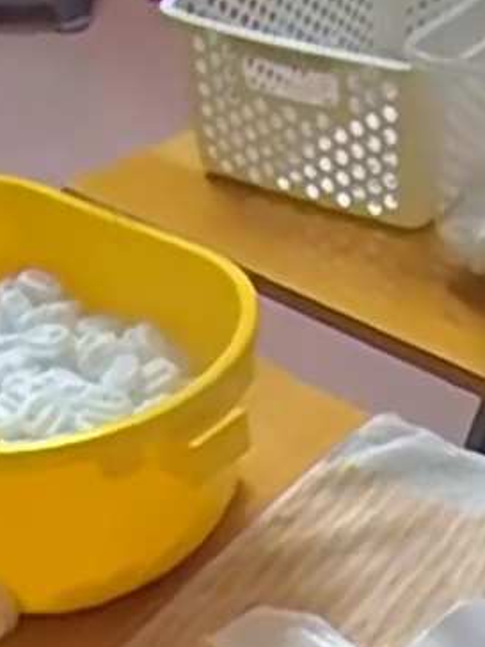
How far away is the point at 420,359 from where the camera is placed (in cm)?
66.0

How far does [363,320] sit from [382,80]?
0.135 m

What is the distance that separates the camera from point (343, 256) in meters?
0.755

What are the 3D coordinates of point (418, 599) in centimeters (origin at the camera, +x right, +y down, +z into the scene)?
(7.2, 11.3, 48.4)

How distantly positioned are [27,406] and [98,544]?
0.080 metres

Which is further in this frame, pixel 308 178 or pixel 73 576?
pixel 308 178

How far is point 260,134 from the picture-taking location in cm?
77.4

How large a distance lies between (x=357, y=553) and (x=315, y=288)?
23.4cm

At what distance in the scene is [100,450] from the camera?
433mm

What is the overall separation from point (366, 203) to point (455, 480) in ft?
0.851

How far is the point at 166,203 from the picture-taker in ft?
2.687

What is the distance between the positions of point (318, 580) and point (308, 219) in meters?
0.332

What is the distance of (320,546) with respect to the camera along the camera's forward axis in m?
0.516

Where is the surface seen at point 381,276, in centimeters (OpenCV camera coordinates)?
(8.4, -2.8, 72.8)

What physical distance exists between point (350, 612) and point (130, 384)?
0.451 ft

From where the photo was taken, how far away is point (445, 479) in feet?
1.796

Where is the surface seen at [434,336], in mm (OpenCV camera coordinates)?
(105, 7, 654)

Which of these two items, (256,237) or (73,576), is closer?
(73,576)

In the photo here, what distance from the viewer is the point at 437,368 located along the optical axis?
65.2cm

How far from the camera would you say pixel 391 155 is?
2.370ft
